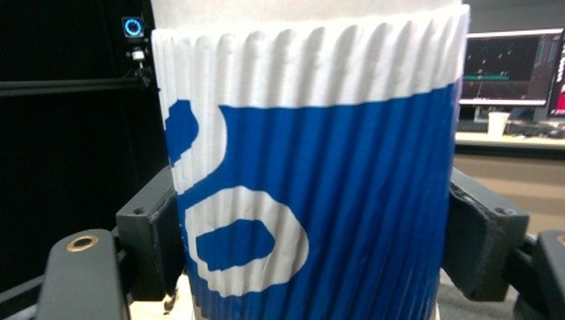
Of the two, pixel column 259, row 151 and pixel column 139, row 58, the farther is pixel column 139, row 58.
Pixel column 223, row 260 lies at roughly 61 millimetres from the camera.
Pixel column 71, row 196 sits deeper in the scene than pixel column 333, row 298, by 990 millimetres.
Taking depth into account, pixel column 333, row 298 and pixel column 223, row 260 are 24 millimetres apart.
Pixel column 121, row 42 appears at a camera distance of 1137 millimetres.
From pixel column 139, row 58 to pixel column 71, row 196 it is 594 millimetres.
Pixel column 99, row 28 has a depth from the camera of 1079 millimetres.
